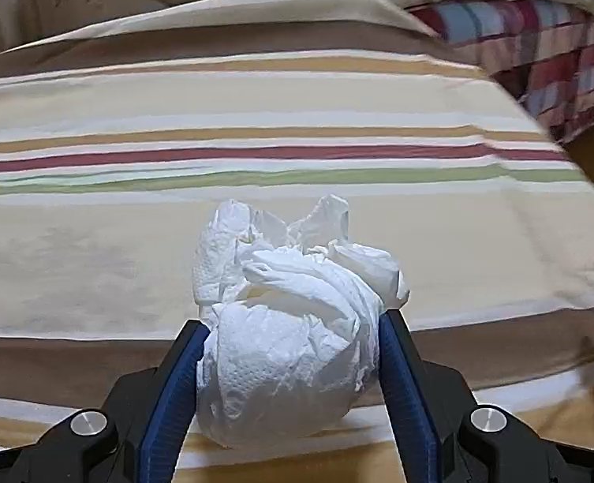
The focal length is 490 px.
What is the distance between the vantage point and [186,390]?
0.319 ft

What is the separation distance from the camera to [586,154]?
1402 millimetres

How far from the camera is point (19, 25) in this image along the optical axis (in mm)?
1542

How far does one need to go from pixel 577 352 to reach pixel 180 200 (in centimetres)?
19.2

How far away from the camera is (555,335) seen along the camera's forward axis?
0.582 feet

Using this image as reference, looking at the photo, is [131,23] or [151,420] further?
[131,23]

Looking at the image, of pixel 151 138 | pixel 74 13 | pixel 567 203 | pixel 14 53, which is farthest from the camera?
pixel 74 13

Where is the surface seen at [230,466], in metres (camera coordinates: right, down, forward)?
(-0.021, 0.072, 0.142)

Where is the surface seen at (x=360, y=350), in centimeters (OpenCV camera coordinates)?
(1.4, 2.4, 10.3)

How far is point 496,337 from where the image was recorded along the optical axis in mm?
179

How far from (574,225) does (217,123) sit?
0.689 ft

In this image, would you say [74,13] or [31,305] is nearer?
[31,305]

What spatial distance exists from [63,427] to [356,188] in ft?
0.625

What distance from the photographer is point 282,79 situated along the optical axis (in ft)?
1.042

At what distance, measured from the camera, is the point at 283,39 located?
1.139 feet

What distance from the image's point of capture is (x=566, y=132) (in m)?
0.979

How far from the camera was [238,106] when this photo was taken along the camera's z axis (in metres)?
0.291

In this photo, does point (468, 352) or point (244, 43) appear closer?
point (468, 352)

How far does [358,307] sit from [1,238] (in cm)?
18.6

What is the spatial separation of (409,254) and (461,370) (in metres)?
0.060

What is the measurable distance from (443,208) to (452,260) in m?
0.034

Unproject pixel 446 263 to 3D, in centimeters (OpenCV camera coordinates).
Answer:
(6.6, 1.0, 20.7)

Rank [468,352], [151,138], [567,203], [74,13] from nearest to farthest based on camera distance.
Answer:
[468,352]
[567,203]
[151,138]
[74,13]
